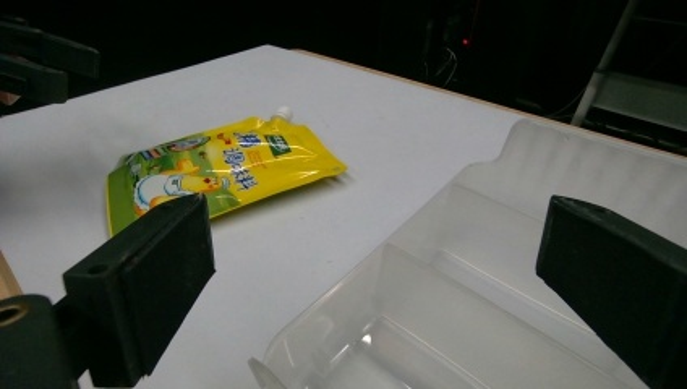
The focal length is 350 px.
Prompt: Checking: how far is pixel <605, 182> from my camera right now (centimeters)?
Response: 21.8 cm

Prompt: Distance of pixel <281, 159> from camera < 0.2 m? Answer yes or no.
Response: no

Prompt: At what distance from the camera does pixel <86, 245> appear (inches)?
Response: 10.8 in

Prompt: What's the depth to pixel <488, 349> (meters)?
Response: 0.168 m

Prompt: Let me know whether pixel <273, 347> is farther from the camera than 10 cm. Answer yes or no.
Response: yes

